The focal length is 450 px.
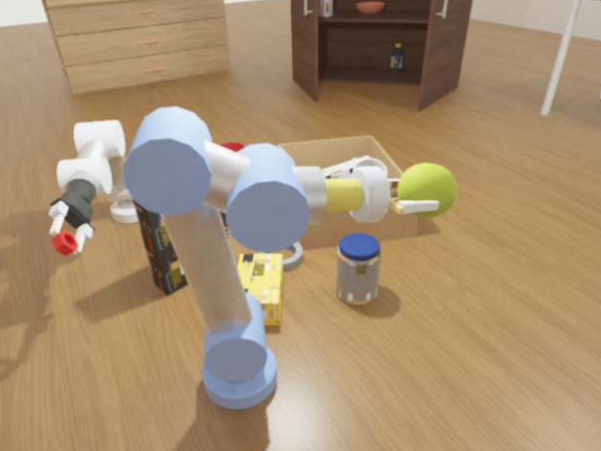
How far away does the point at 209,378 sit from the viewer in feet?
2.504

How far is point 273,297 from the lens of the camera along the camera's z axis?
0.889m

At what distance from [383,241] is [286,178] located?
678 mm

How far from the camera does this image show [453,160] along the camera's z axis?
154.5 centimetres

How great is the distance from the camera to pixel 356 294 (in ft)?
3.074

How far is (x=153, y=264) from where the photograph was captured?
3.205 ft

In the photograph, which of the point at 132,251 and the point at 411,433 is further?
the point at 132,251

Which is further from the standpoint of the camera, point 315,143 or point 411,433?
point 315,143

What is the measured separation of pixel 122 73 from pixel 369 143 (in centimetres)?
156.9

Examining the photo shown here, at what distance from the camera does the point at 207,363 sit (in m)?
0.692

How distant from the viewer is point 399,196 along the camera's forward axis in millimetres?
647

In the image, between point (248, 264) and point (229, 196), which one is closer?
point (229, 196)

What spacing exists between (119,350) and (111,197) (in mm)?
499

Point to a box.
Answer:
[264, 282]

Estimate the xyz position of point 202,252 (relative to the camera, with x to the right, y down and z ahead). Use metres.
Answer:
(-0.132, 0.037, 0.599)

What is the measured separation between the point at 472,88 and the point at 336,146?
1136 millimetres

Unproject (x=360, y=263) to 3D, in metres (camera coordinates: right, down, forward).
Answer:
(0.119, 0.076, 0.894)

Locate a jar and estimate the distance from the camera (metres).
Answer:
(358, 268), 0.899 metres

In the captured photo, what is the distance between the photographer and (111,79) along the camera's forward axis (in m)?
2.341

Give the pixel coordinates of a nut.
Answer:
(64, 243)
